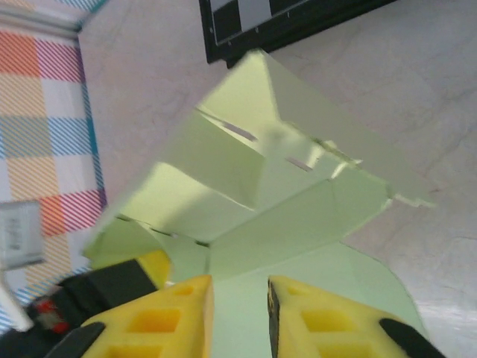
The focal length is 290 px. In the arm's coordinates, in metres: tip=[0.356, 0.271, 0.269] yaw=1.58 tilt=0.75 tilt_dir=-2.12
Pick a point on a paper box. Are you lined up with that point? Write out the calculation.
Paper box: at (258, 173)
Where the gripper would land if lowered vertically: (341, 230)
Error right in the image ≈ -0.027 m
Error up in the image ≈ 0.033 m
Image right, in the arm's axes = (cos(yaw), sin(yaw)) = (cos(1.58), sin(1.58)) = (-0.009, 1.000)
Image up, in the arm's axes = (-sin(yaw), cos(yaw)) = (-1.000, -0.009)
Move = error right * image right + error up * image up = -0.027 * (-0.009, 1.000) + 0.033 * (-1.000, -0.009) = (-0.033, -0.027) m
New position = tip + move = (0.356, 0.271) + (-0.033, -0.027) = (0.323, 0.244) m
Distance to move = sqrt((-0.033)^2 + (-0.027)^2) = 0.043 m
Lined up (within 0.02 m)? 0.043 >= 0.02, so no
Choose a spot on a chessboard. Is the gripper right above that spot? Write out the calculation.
Chessboard: at (239, 26)
Where the gripper would land if lowered vertically: (341, 230)
Error right in the image ≈ -0.159 m
Error up in the image ≈ 0.190 m
Image right, in the arm's axes = (cos(yaw), sin(yaw)) = (cos(1.58), sin(1.58)) = (-0.009, 1.000)
Image up, in the arm's axes = (-sin(yaw), cos(yaw)) = (-1.000, -0.009)
Move = error right * image right + error up * image up = -0.159 * (-0.009, 1.000) + 0.190 * (-1.000, -0.009) = (-0.189, -0.161) m
New position = tip + move = (0.356, 0.271) + (-0.189, -0.161) = (0.167, 0.110) m
Distance to move = sqrt((-0.189)^2 + (-0.161)^2) = 0.248 m
Lined up (within 0.02 m)? 0.248 >= 0.02, so no
